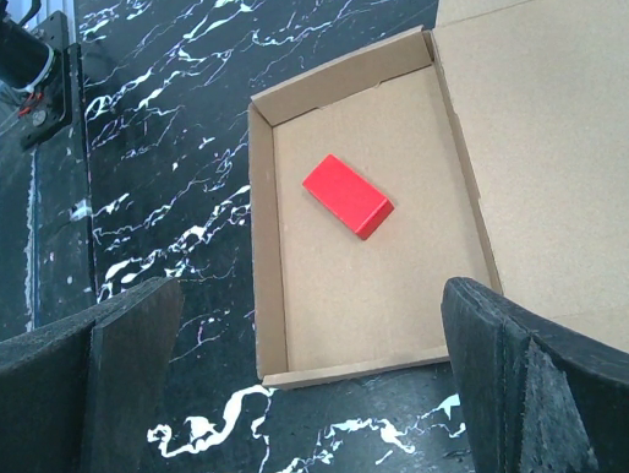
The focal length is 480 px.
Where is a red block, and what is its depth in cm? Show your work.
Position in the image: (334, 183)
Opposite edges: (333, 212), (363, 179)
Size in the image = sqrt((363 - 333)^2 + (212 - 179)^2) = 45 px
Real size: about 2.8 cm
Depth = focal length * real size / size in the image = 480 * 2.8 / 45 = 29.9 cm
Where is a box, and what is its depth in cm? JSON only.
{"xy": [541, 136], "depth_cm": 25.2}
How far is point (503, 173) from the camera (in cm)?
25.0
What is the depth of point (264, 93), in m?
0.342
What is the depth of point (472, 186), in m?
0.260
